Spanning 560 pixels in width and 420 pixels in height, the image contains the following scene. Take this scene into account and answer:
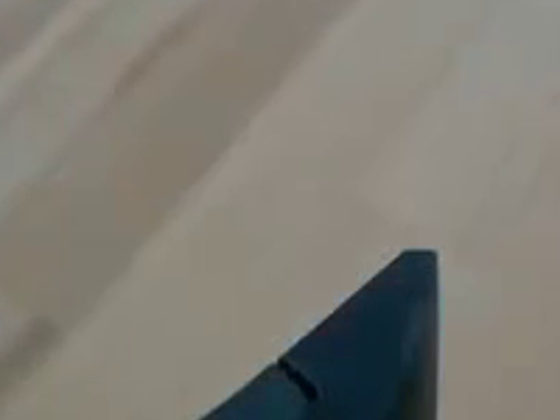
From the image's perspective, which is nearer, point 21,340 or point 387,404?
point 387,404

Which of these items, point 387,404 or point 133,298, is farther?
point 133,298

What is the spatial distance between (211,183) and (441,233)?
0.07 metres

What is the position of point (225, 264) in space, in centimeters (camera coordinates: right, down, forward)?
(-1.5, 1.5, 26.6)

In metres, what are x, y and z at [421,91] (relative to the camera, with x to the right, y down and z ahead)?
(0.045, -0.038, 0.286)

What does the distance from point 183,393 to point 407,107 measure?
0.356 ft

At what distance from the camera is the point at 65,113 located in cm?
30.3

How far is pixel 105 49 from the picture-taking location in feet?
1.03

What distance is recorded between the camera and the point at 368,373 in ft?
0.24

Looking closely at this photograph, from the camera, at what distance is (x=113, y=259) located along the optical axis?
0.27m

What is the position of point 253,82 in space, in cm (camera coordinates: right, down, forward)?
(-0.8, -4.2, 29.7)

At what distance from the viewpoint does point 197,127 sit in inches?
11.50

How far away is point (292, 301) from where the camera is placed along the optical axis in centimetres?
25.7

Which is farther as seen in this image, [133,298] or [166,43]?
[166,43]

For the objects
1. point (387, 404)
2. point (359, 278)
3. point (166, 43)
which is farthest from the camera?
point (166, 43)

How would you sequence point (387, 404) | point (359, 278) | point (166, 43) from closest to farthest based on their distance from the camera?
point (387, 404)
point (359, 278)
point (166, 43)

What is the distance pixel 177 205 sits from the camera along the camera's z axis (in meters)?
0.28

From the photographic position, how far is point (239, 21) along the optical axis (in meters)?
0.31

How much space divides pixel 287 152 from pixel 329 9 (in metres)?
0.06

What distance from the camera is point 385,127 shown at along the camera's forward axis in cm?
28.1

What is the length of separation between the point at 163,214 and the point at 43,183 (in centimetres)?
4.1

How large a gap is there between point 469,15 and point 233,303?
0.12m

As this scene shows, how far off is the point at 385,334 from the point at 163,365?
0.18 metres
